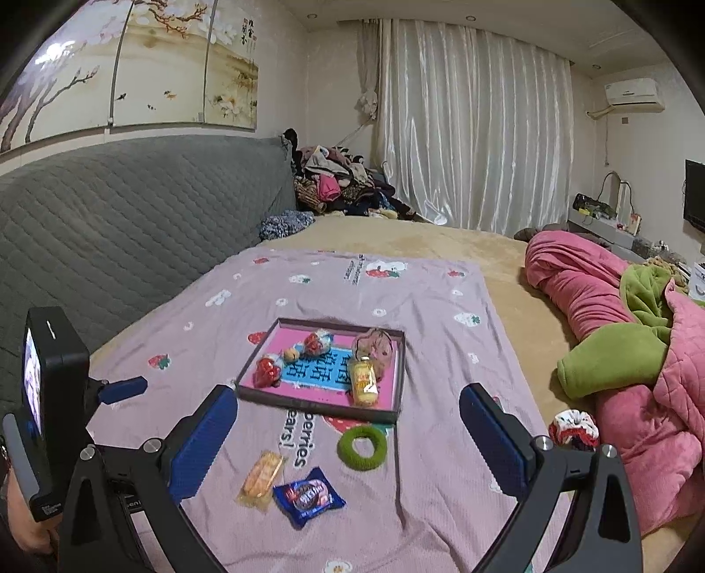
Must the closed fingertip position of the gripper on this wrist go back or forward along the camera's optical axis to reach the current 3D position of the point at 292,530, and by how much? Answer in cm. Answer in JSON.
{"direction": "forward", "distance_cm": 12.0}

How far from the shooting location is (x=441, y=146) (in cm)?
213.0

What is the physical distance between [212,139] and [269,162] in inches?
17.92

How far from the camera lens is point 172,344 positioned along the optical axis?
22.33 inches

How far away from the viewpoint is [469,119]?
6.390 feet

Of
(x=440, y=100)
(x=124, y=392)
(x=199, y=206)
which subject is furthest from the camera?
(x=440, y=100)

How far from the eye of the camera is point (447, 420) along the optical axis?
1.349 feet

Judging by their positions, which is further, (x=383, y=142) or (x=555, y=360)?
(x=383, y=142)

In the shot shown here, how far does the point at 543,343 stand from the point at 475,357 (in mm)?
246

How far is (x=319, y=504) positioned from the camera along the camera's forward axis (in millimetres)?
273

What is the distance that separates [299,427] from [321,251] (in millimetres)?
800

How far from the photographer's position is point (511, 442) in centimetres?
6.8

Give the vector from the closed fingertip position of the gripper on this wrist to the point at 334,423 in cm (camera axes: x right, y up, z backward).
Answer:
(-2.7, -15.7, -29.7)

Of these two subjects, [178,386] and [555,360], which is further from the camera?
[555,360]

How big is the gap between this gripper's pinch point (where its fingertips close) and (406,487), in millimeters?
283

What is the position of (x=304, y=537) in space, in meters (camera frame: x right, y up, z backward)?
(-0.056, -0.284, -0.242)

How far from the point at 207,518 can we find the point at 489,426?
1.245 feet

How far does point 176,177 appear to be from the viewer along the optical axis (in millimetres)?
794

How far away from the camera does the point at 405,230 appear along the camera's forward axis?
1.479 m

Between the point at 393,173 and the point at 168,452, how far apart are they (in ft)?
8.920

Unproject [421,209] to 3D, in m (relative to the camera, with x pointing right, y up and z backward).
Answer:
(0.674, 0.929, -2.360)

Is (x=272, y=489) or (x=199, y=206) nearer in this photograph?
(x=272, y=489)

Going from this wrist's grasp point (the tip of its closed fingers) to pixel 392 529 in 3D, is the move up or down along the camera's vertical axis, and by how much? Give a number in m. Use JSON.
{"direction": "down", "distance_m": 0.246}

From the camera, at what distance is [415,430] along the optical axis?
0.401 metres

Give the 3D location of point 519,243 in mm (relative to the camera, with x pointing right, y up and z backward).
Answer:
(1062, 408, -1420)

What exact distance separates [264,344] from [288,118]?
2.303 m

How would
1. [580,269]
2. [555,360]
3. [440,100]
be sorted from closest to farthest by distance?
[555,360] < [580,269] < [440,100]
